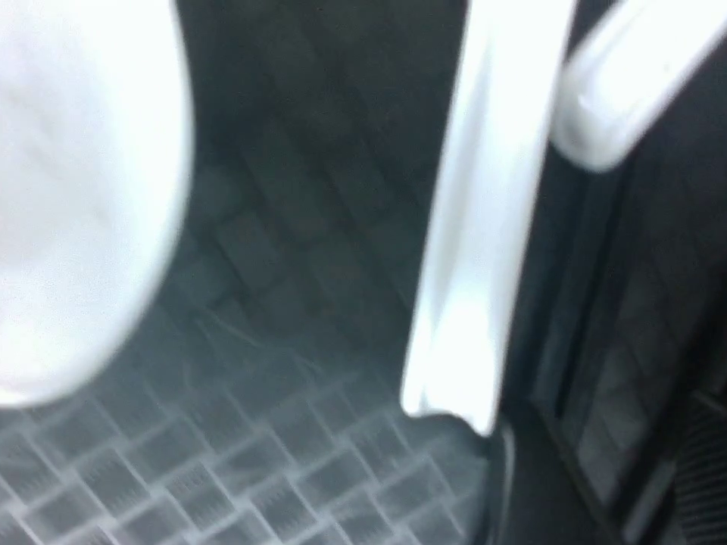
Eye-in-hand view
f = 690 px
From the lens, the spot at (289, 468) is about 13.3cm away.
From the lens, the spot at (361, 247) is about 12.2cm away.
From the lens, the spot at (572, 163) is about 12.3cm away.
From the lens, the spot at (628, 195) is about 12.8cm away.
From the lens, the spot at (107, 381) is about 12.3cm away.
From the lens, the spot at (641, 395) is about 13.9cm away.
